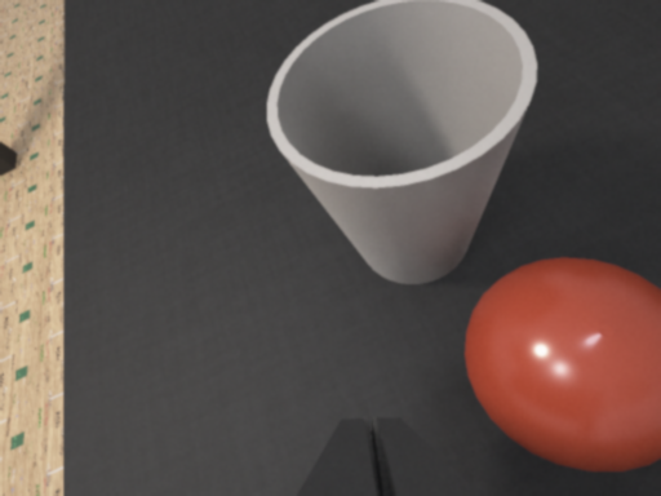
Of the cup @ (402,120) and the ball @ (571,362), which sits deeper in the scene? the cup
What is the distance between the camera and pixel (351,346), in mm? 157 millimeters
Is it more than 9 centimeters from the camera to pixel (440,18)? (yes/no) yes
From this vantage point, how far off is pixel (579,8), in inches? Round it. 8 inches
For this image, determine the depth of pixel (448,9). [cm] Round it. 11 centimeters
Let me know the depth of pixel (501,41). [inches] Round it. 4 inches
